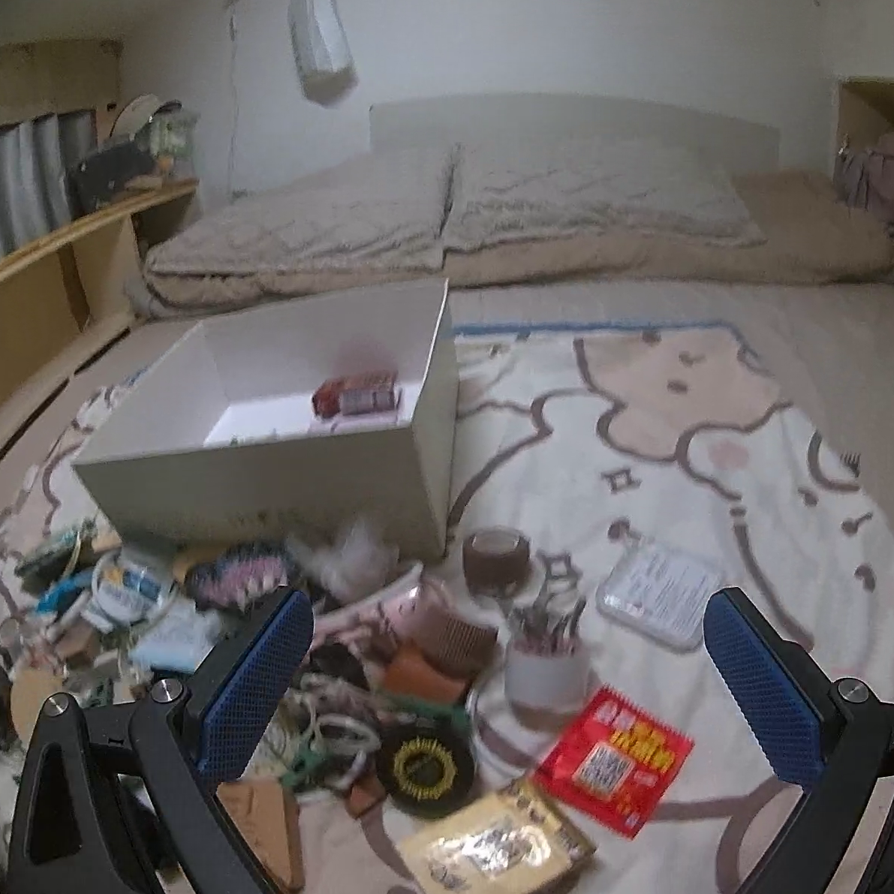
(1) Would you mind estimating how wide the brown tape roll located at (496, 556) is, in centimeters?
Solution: approx. 4.2 cm
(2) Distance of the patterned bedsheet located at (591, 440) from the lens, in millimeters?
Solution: approx. 416 mm
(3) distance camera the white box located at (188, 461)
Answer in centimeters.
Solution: approx. 24.8 cm
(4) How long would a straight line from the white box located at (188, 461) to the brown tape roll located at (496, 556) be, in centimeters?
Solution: approx. 21.1 cm
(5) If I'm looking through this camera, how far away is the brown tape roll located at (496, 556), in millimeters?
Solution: approx. 279 mm
